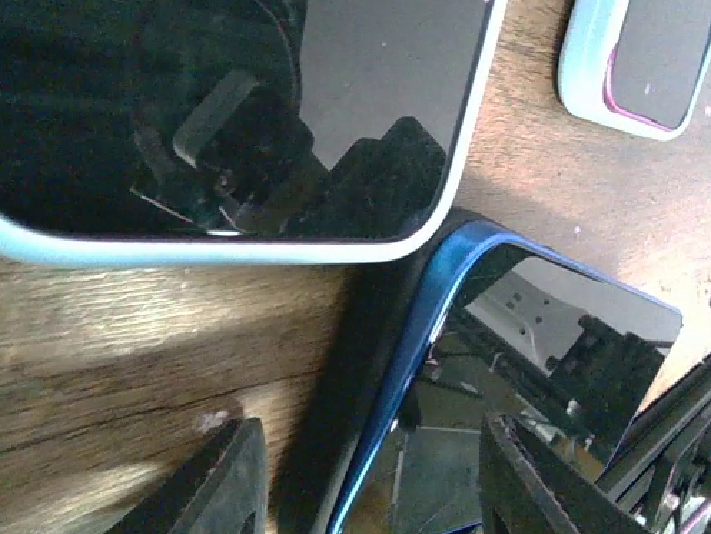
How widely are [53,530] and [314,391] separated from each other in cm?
4.6

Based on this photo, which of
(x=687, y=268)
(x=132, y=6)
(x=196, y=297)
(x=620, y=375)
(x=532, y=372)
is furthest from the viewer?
(x=687, y=268)

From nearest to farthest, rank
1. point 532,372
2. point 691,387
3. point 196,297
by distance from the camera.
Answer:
point 196,297 → point 532,372 → point 691,387

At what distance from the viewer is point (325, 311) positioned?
10.1 centimetres

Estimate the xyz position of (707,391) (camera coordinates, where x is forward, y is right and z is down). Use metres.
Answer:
(0.402, 0.256, 0.091)

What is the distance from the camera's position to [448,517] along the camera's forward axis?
0.126m

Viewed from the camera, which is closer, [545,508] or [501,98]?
[545,508]

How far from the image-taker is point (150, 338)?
0.079 metres

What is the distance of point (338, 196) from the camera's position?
78mm

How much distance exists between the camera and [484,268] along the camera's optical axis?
0.323 feet

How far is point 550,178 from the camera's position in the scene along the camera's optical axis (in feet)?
0.475

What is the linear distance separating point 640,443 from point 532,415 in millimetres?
250

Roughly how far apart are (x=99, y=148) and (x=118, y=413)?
0.041m

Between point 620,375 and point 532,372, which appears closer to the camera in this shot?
point 532,372

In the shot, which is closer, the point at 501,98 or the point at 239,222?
the point at 239,222

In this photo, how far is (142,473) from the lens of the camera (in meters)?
0.085

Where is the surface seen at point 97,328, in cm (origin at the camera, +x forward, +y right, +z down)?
(7.3, -3.3, 0.8)

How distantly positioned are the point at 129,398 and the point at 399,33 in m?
0.063

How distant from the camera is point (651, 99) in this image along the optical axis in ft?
0.472

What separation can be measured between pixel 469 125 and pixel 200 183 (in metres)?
0.051

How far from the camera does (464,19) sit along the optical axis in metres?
0.084

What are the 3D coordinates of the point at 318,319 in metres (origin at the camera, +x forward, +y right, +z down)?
(0.101, -0.007, 0.009)
